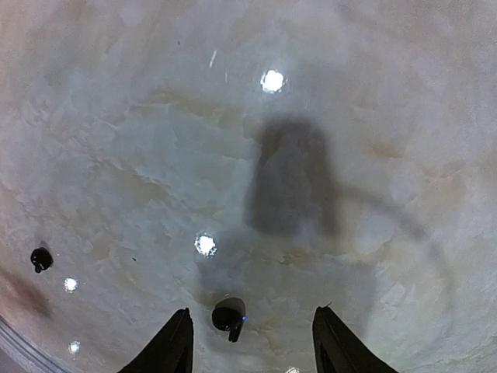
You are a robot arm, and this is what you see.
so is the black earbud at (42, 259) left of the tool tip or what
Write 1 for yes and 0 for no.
1
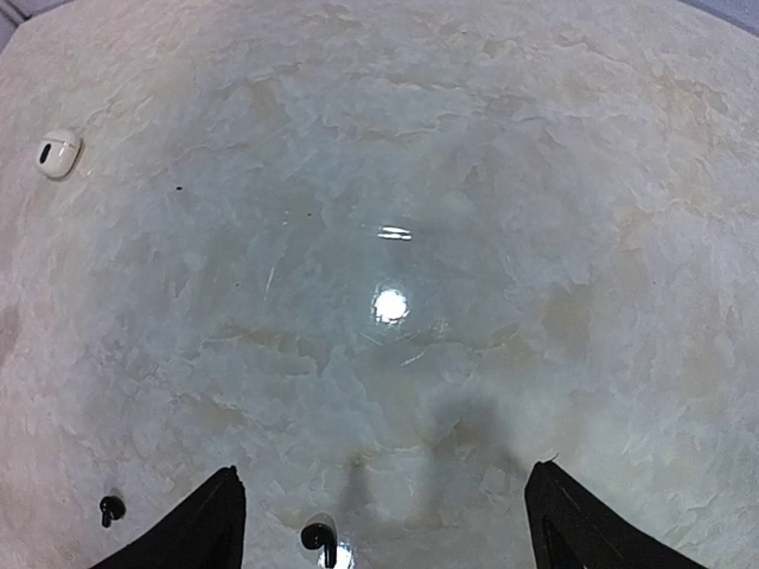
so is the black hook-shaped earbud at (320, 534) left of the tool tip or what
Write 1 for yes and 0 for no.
1
